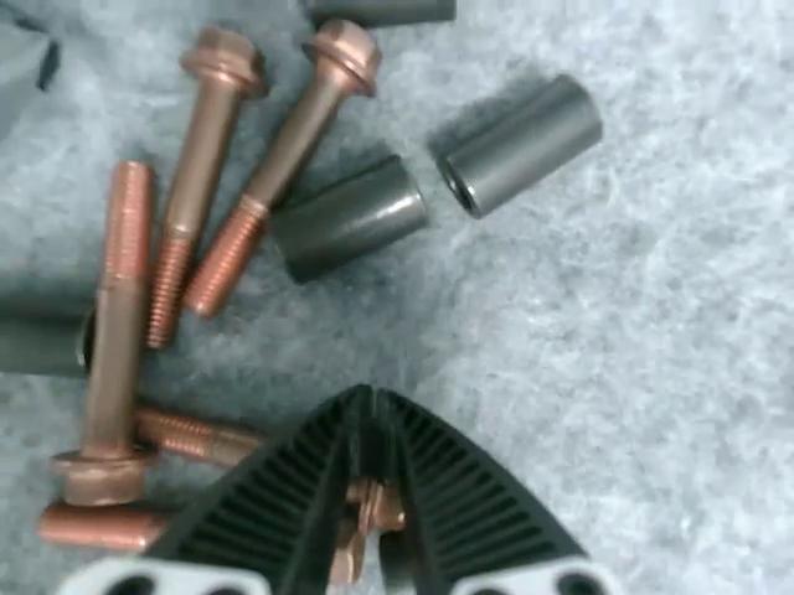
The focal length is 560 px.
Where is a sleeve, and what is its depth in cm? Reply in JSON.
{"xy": [351, 217], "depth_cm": 12.1}
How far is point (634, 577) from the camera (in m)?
0.125
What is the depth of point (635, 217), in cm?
13.1
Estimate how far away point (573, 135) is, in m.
0.122
